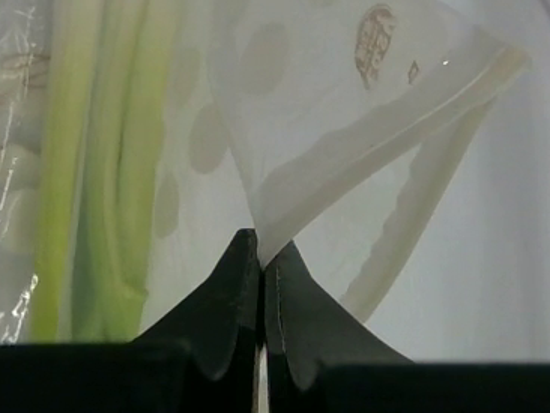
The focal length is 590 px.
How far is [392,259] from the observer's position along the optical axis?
387 millimetres

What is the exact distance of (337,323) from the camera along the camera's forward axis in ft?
0.301

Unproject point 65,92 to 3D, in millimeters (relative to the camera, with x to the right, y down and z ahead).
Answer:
(-97, -53, 265)

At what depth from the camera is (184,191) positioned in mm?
301

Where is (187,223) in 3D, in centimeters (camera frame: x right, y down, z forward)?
(-4.5, 0.8, 30.3)

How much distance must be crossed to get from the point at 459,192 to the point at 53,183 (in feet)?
0.905

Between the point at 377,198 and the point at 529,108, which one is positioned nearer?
the point at 377,198

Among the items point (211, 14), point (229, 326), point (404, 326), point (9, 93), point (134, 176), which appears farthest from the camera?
point (404, 326)

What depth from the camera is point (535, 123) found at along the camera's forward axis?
45.6 cm

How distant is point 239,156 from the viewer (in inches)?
12.13

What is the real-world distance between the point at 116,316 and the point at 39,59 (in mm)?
126

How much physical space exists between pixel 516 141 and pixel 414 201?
4.53 inches

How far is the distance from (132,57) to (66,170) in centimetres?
6.4

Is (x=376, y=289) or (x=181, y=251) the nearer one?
(x=181, y=251)

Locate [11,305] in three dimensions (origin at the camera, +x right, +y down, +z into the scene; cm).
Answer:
(-12.1, 4.5, 26.8)

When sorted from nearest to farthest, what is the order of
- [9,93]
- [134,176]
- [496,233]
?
1. [9,93]
2. [134,176]
3. [496,233]

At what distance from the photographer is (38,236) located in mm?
266

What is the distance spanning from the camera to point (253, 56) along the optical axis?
0.315m

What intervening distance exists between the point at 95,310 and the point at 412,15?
259mm

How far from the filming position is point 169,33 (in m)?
0.293

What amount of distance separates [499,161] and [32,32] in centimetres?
33.2

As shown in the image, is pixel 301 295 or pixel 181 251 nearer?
pixel 301 295

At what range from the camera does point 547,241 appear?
1.554 ft
